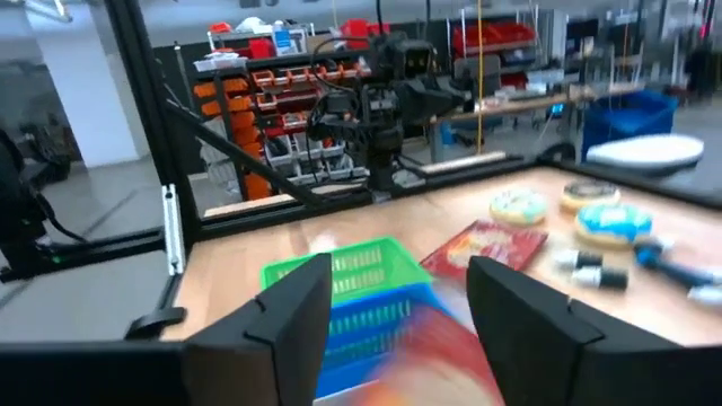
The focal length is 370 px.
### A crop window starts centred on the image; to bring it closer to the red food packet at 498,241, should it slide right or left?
right

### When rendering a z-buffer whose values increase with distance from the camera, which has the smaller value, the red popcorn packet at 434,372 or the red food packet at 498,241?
the red popcorn packet

